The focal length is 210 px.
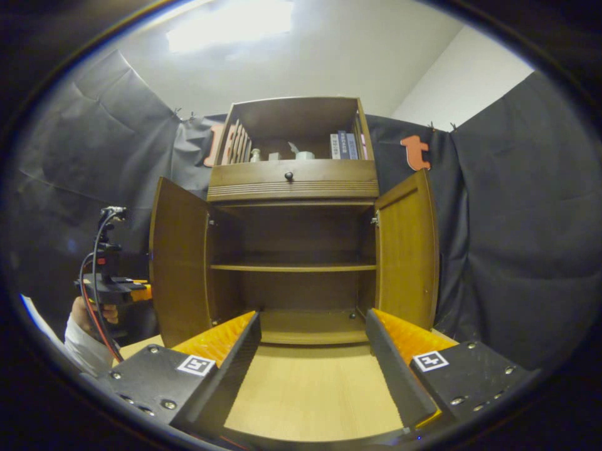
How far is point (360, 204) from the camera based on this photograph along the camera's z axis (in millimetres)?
598

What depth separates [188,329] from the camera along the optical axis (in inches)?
16.22

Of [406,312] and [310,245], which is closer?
[406,312]

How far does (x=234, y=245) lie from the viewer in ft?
2.662

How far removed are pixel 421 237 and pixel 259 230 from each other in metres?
0.750

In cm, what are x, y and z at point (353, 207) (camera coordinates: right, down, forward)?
(17.0, -6.9, 63.5)

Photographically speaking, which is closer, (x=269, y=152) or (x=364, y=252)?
(x=364, y=252)

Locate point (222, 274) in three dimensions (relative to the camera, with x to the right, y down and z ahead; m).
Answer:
(-0.294, 0.203, 0.687)

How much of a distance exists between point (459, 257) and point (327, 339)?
0.903 m

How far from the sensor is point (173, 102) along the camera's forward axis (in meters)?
1.680

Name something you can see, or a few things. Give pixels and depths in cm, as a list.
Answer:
- shoe cabinet (294,181): 60.8 cm

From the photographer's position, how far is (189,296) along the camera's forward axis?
1.495 feet

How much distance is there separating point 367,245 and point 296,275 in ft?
1.306

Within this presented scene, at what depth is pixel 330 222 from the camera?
3.084ft

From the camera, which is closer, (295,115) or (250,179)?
(250,179)

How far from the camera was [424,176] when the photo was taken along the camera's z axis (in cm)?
31.7

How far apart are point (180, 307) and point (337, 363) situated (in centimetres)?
51.5

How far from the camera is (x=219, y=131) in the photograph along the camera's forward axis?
98.5 cm
